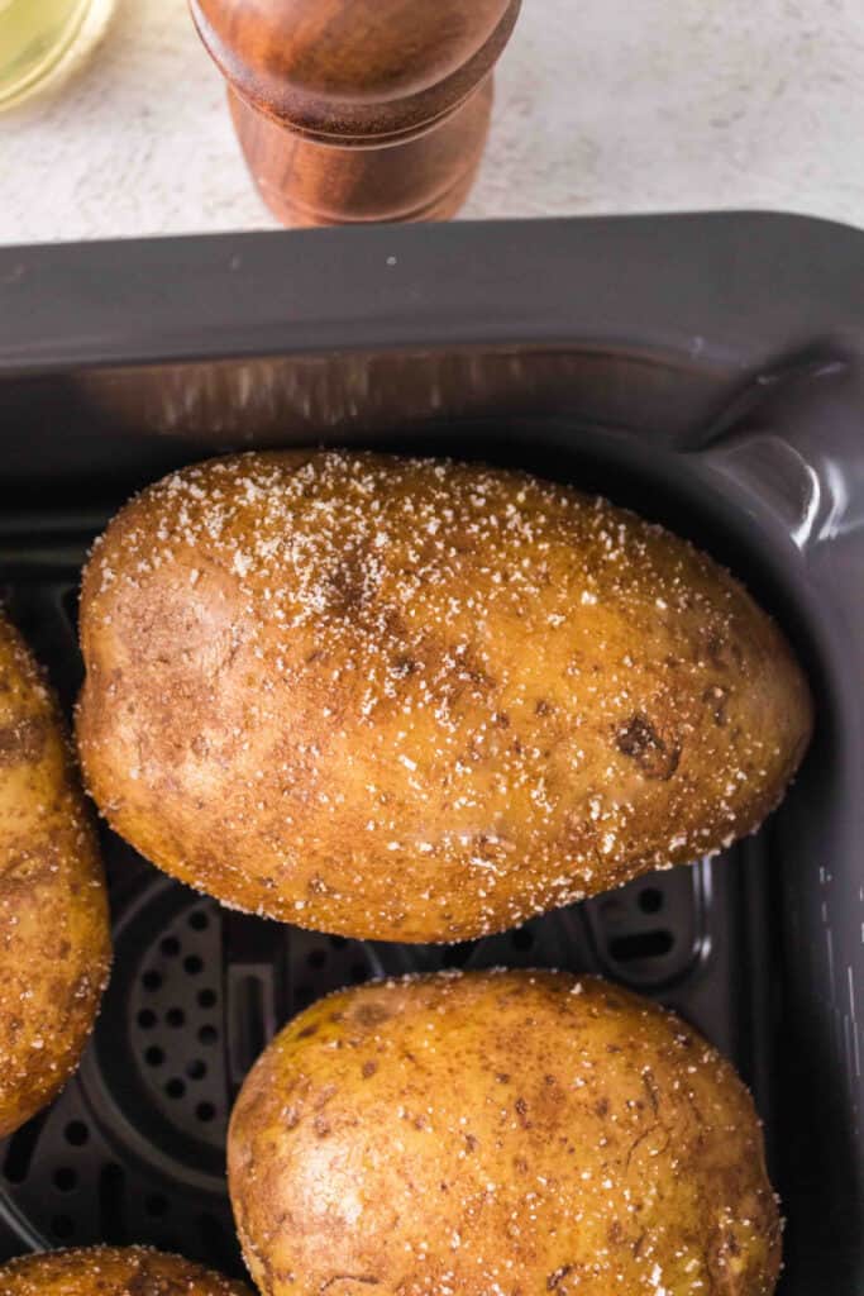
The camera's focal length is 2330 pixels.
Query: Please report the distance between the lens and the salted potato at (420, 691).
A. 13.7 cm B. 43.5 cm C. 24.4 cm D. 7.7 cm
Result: B
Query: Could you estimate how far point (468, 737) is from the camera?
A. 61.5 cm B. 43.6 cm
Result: B
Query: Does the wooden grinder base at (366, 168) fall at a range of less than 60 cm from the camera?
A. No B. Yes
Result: B
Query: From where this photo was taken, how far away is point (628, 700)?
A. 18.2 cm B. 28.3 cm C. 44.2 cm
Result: C
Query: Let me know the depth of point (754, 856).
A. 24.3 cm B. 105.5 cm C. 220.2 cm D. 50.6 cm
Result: D
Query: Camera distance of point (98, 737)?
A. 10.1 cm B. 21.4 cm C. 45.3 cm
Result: C
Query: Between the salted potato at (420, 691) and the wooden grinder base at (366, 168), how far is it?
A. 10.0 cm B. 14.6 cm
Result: A
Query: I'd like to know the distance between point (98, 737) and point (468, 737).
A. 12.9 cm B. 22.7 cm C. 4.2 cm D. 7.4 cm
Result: D
